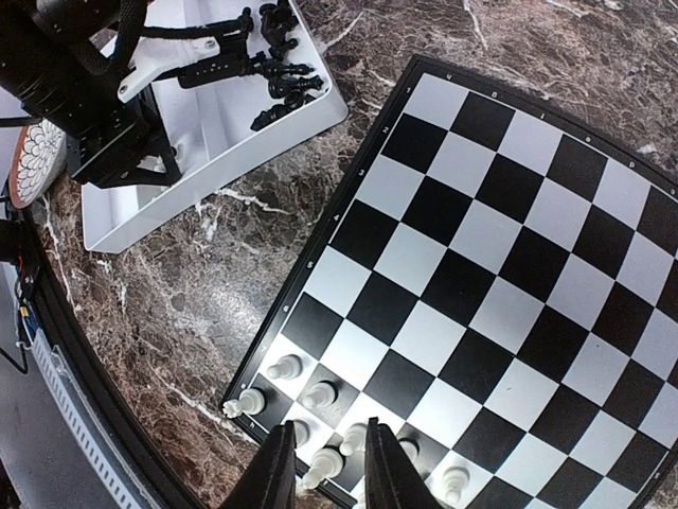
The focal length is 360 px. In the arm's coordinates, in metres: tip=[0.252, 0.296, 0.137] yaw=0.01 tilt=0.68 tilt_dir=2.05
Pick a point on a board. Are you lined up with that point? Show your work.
Board: at (481, 288)
Where the gripper would land, going straight down: (398, 374)
Gap right in the image ≈ 0.046 m
Gap up in the image ≈ 0.047 m
Image right, in the arm's axes = (cos(yaw), sin(yaw)) = (cos(0.01), sin(0.01)) = (1.000, 0.010)
Image up, in the arm's axes = (-sin(yaw), cos(yaw)) = (-0.010, 1.000)
Move = gap right × image right + gap up × image up = 0.046 × (1.000, 0.010) + 0.047 × (-0.010, 1.000) = (0.046, 0.047) m
Goal = tip + move = (0.252, 0.296) + (0.046, 0.047) = (0.298, 0.343) m
Distance to move = √(0.046² + 0.047²) = 0.066 m
Lined up (within 0.02 m)? 0.066 ≥ 0.02, so no
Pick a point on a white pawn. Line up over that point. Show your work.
White pawn: at (250, 403)
Where the gripper would land, going straight down: (398, 374)
Gap right in the image ≈ -0.093 m
Gap up in the image ≈ -0.023 m
Image right, in the arm's axes = (cos(yaw), sin(yaw)) = (cos(0.01), sin(0.01)) = (1.000, 0.010)
Image up, in the arm's axes = (-sin(yaw), cos(yaw)) = (-0.010, 1.000)
Move = gap right × image right + gap up × image up = -0.093 × (1.000, 0.010) + (-0.023) × (-0.010, 1.000) = (-0.093, -0.024) m
Goal = tip + move = (0.252, 0.296) + (-0.093, -0.024) = (0.159, 0.272) m
Distance to move = √((-0.093)² + (-0.024)²) = 0.096 m
Lined up to begin with (within 0.02 m)? 0.096 ≥ 0.02, so no
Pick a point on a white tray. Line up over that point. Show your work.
White tray: at (208, 119)
Where the gripper would land, going straight down: (398, 374)
Gap right in the image ≈ -0.147 m
Gap up in the image ≈ 0.190 m
Image right, in the arm's axes = (cos(yaw), sin(yaw)) = (cos(0.01), sin(0.01)) = (1.000, 0.010)
Image up, in the arm's axes = (-sin(yaw), cos(yaw)) = (-0.010, 1.000)
Move = gap right × image right + gap up × image up = -0.147 × (1.000, 0.010) + 0.190 × (-0.010, 1.000) = (-0.149, 0.189) m
Goal = tip + move = (0.252, 0.296) + (-0.149, 0.189) = (0.103, 0.485) m
Distance to move = √((-0.149)² + 0.189²) = 0.241 m
Lined up to begin with (within 0.02 m)? 0.241 ≥ 0.02, so no
